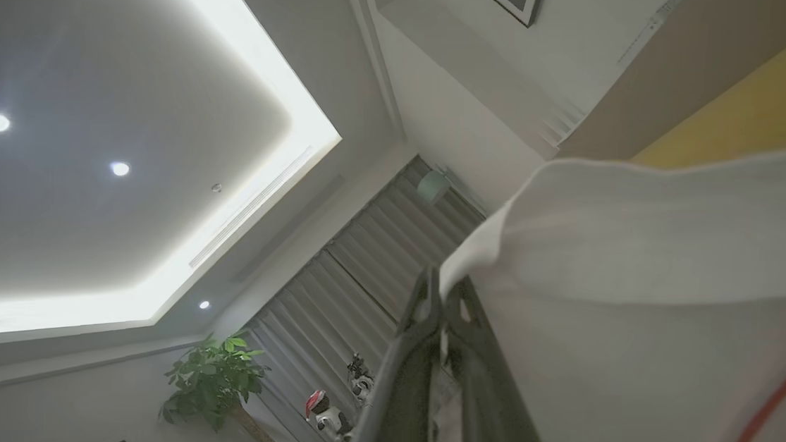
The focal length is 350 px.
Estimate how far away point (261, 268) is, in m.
3.629
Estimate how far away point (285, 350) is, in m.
3.545
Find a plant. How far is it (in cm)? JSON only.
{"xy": [217, 378], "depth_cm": 266.3}
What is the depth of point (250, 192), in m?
2.773
